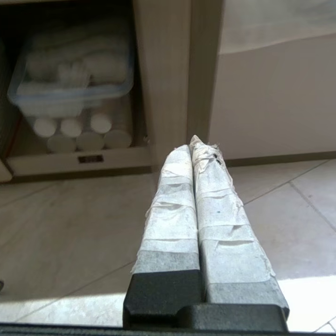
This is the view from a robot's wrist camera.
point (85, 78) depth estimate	78.8 centimeters
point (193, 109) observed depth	72.4 centimeters
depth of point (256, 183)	90.3 centimeters
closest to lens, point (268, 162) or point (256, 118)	Point (256, 118)
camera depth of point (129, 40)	85.6 centimeters
